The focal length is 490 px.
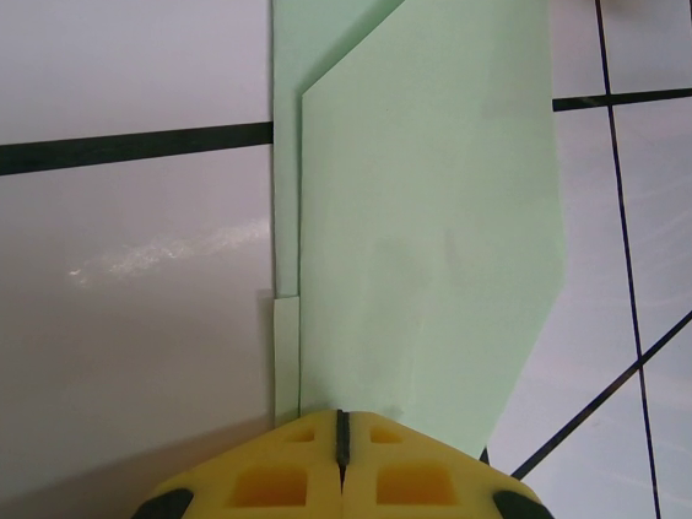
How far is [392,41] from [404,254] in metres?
0.05

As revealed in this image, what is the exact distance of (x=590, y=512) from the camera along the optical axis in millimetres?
164

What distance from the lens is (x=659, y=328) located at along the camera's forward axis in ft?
0.67

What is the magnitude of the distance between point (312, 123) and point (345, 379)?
0.05m

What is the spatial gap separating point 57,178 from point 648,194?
0.21 meters

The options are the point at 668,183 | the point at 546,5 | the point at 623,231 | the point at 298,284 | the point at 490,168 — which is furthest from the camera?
the point at 668,183

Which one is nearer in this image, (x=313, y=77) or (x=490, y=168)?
(x=313, y=77)

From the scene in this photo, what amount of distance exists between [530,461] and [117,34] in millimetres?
146

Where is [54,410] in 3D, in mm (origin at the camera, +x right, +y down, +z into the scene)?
(-41, 21, 67)

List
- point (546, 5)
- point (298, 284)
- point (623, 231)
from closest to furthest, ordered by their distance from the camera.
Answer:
1. point (298, 284)
2. point (546, 5)
3. point (623, 231)

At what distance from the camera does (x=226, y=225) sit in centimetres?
8.4

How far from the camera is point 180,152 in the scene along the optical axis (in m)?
0.08

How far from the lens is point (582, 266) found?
16.2cm

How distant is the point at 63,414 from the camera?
0.07 m

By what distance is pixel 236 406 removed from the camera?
0.09 metres

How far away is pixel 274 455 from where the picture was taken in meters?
0.07

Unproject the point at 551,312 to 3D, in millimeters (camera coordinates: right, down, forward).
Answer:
(63, 16, 150)

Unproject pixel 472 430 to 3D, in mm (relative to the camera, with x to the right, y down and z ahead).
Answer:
(33, 44, 125)

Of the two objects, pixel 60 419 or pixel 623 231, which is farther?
pixel 623 231

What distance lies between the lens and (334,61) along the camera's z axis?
0.10m

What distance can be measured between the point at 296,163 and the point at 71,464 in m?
0.06

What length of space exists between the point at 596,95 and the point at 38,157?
0.17 meters

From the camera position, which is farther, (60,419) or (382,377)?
(382,377)
